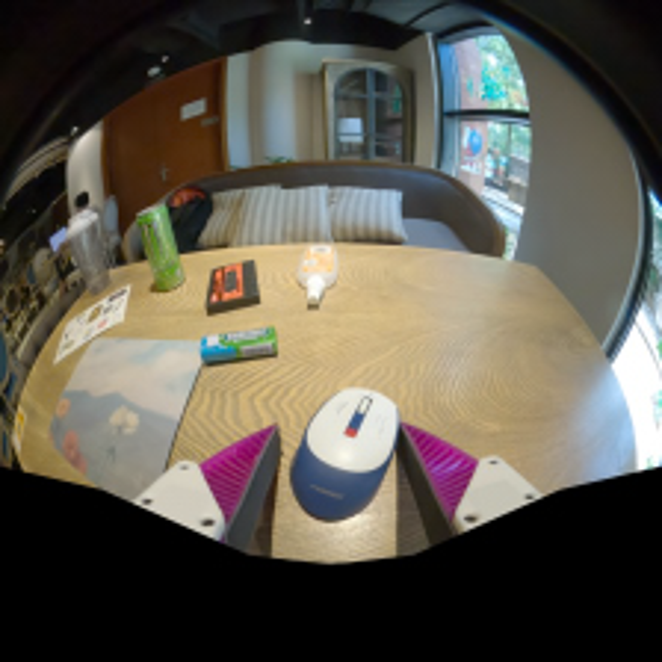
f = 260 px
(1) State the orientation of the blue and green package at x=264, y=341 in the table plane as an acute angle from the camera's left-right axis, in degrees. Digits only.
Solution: 8
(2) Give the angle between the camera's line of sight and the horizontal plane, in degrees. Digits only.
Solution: 41
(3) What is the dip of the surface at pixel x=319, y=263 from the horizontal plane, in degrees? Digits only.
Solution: 4
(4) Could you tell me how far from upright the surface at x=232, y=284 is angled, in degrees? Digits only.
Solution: 89
